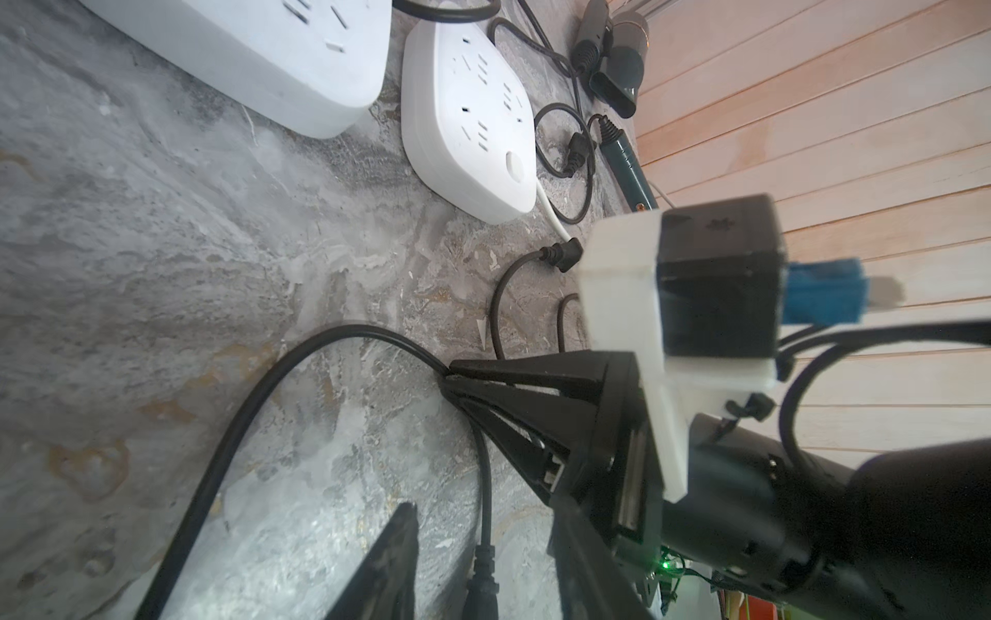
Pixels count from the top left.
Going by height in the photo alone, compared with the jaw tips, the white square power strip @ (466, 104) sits higher.
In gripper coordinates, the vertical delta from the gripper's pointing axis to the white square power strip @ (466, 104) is 0.099m up.
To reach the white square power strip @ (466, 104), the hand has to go left.
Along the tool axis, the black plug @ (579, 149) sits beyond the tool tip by 0.329m.
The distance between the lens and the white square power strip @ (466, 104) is 0.185m.
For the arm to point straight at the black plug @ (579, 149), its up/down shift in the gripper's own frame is 0.071m up.
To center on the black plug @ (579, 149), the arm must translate right.
